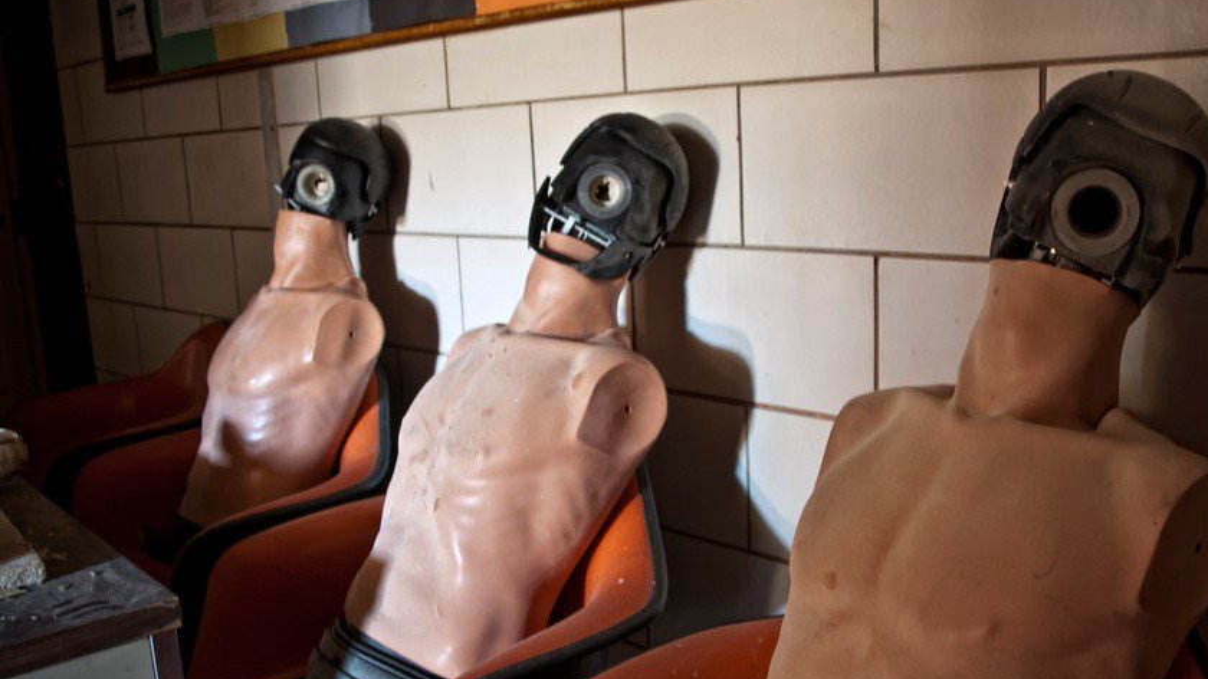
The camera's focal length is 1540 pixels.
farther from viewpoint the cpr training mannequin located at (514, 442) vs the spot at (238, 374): spot at (238, 374)
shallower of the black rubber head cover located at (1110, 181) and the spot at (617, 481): black rubber head cover located at (1110, 181)
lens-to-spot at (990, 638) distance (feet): 4
